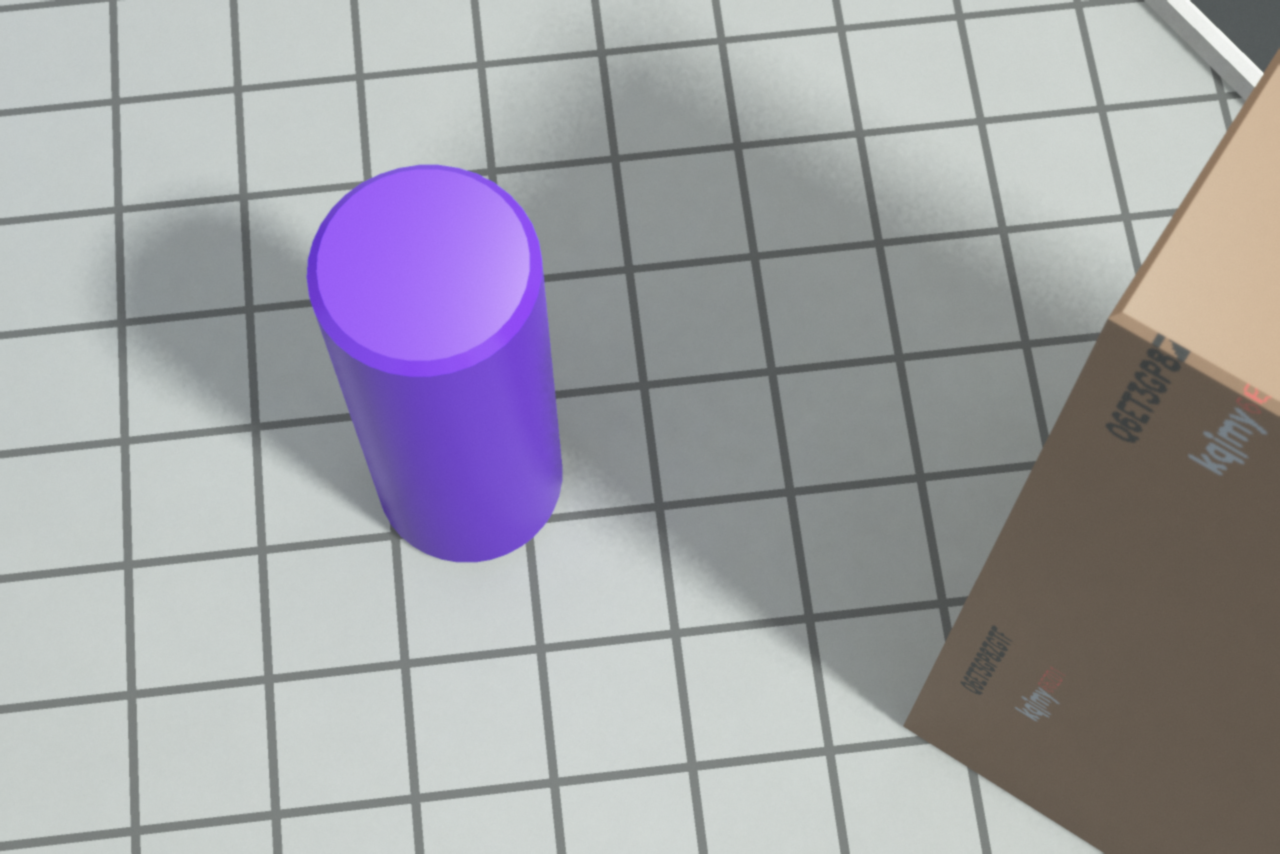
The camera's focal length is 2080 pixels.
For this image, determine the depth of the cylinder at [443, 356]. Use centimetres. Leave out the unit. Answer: 25.5
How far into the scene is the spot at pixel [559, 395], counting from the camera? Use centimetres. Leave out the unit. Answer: 33.7
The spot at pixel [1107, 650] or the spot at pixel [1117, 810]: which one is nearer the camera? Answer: spot at pixel [1107, 650]
